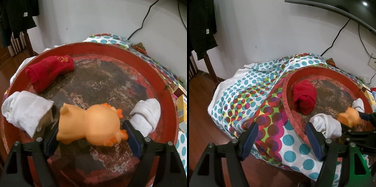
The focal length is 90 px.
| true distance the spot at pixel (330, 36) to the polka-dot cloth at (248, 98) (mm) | 497 |
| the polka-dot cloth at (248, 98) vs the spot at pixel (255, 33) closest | polka-dot cloth at (248, 98) |
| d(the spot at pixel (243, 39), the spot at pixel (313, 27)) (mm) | 500 |
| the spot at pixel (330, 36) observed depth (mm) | 337 |
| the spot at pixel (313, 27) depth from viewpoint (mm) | 343 |
